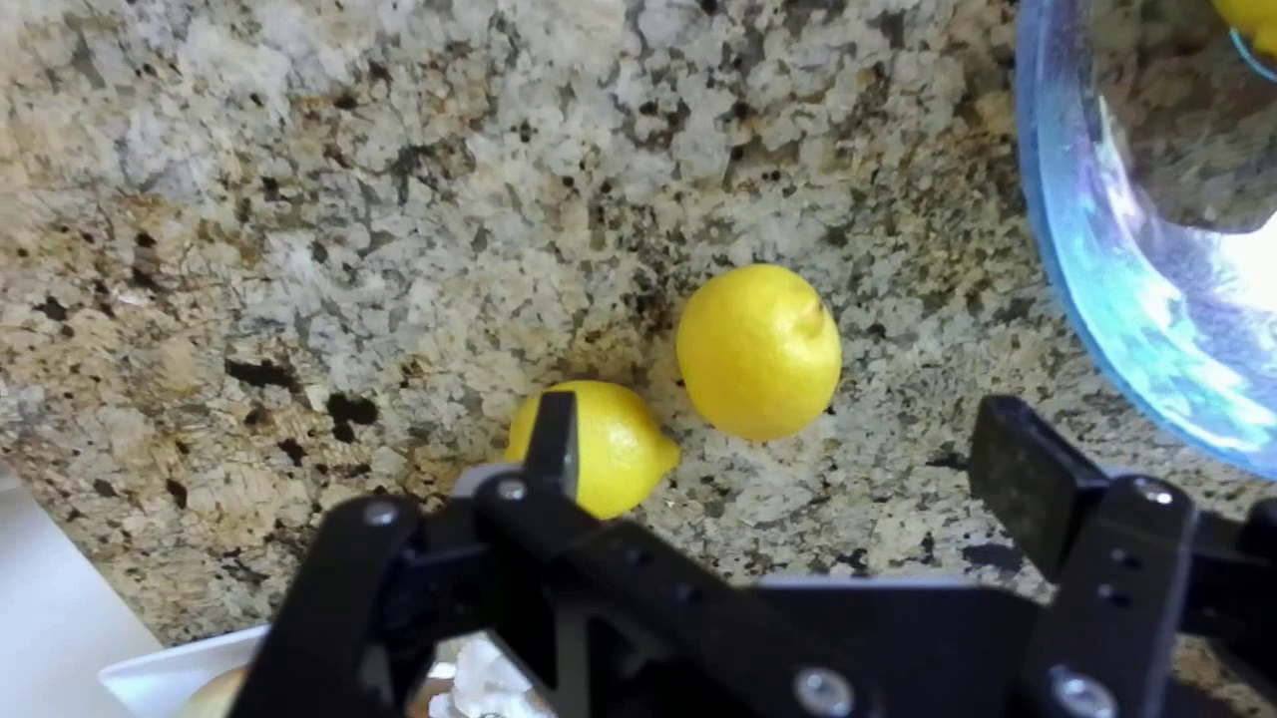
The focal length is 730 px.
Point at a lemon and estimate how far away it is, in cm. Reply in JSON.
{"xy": [760, 347], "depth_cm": 24.9}
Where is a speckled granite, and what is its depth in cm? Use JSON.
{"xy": [374, 210], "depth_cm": 28.6}
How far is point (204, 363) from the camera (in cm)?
32.3
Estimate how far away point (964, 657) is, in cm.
8.4
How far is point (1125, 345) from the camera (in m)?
0.207
